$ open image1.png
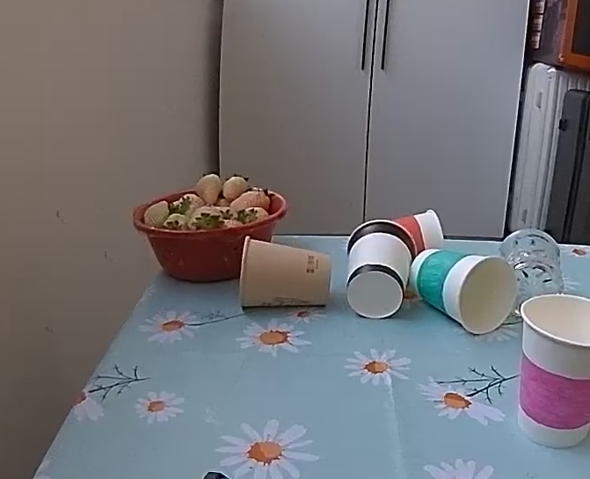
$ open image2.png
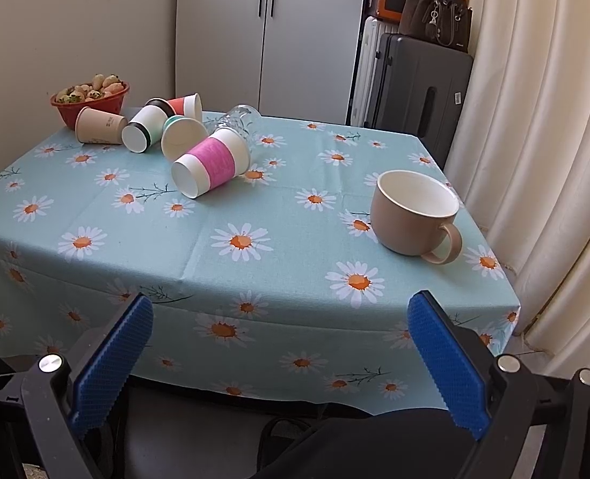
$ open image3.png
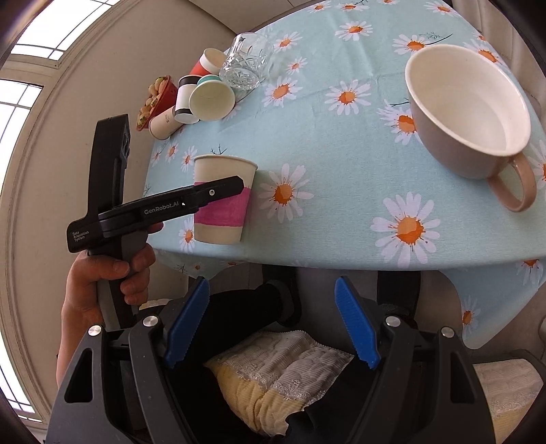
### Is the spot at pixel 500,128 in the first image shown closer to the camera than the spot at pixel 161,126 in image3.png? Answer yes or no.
no

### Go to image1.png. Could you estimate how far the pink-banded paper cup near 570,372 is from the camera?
~0.29 m

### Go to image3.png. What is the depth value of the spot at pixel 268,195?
~0.24 m

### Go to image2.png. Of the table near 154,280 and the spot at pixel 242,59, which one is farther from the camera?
the spot at pixel 242,59

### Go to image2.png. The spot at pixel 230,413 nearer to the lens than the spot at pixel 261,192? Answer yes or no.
no

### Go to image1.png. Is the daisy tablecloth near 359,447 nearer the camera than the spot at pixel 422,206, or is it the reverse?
the daisy tablecloth near 359,447

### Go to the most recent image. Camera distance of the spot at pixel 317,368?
~0.33 m

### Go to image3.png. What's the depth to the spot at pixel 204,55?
~0.30 m

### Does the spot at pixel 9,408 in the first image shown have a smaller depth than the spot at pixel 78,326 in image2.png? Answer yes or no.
no

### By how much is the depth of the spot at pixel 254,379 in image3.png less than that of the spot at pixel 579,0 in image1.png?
1.00 m

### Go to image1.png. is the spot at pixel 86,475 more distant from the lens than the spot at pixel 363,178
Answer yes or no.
no

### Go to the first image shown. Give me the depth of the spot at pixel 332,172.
~1.84 m

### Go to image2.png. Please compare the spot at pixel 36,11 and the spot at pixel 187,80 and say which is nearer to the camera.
the spot at pixel 36,11

